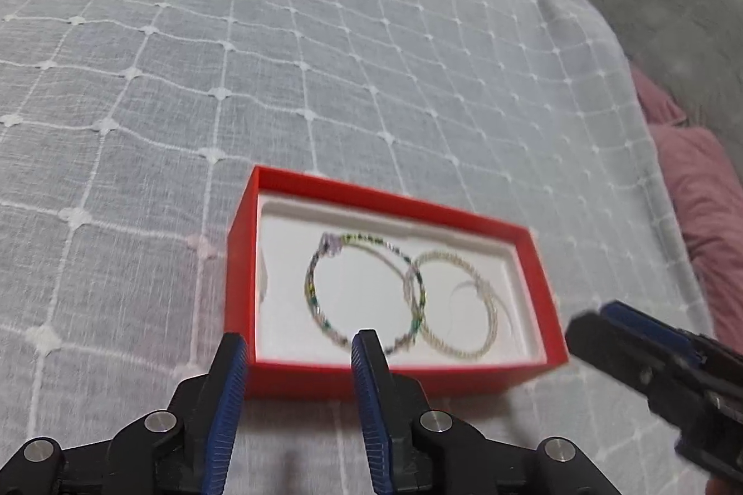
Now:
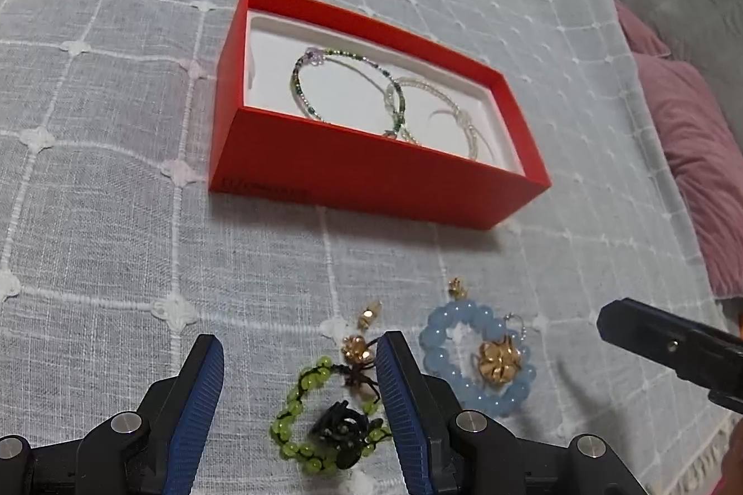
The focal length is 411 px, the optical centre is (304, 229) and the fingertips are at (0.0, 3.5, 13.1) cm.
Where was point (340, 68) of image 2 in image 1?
[358, 252]
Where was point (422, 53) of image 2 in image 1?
[445, 220]
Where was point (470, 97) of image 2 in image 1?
[493, 257]
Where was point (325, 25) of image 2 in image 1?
[341, 201]
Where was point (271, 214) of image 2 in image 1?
[284, 416]
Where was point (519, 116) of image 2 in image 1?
[541, 276]
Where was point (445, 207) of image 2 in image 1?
[458, 389]
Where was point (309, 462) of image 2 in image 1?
out of view
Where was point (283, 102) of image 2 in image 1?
[297, 315]
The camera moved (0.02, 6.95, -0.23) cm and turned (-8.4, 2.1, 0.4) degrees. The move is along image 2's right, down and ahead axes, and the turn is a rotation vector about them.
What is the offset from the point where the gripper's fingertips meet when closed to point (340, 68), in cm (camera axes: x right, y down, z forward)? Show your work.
Same point in image 1: (358, 252)
Lens distortion: too large to triangulate
Estimated depth ≈ 20.4 cm
Right of the camera ≈ 1.9 cm
Down from the camera ≈ -8.5 cm
Offset = (right, down, depth) − fingertips = (1.9, -8.5, 20.4) − (0.0, 3.5, 13.1) = (1.9, -12.0, 7.3) cm
Would closing now pinch that exact spot? no
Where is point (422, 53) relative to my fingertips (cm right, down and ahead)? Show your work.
Same point in image 1: (445, 220)
Lens distortion: too large to triangulate
Estimated depth ≈ 22.8 cm
Right of the camera ≈ 7.2 cm
Down from the camera ≈ -10.8 cm
Offset = (right, down, depth) − fingertips = (7.2, -10.8, 22.8) − (0.0, 3.5, 13.1) = (7.2, -14.3, 9.7) cm
Would closing now pinch that exact spot? no
